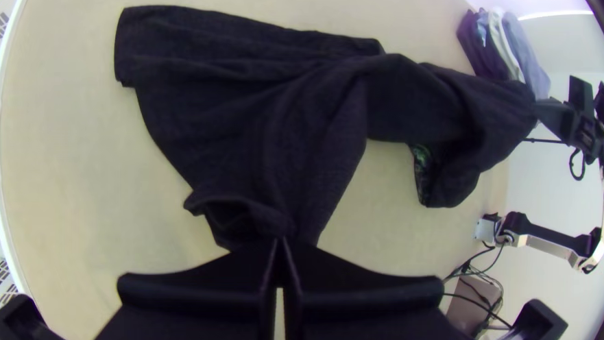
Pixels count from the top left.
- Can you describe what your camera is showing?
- A crumpled black garment lies on a pale table, with a robot arm at the right holding part of it, a stack of folded clothes in the upper right corner, and black gripper parts along the bottom edge.
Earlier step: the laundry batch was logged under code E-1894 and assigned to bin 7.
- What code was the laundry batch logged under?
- E-1894
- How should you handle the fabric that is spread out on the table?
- Grip it gently by an edge or corner and smooth out the wrinkles before folding it.
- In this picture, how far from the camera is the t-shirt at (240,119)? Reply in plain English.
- Maybe 20.9 cm.
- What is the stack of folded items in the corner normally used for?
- Wearing as clothing
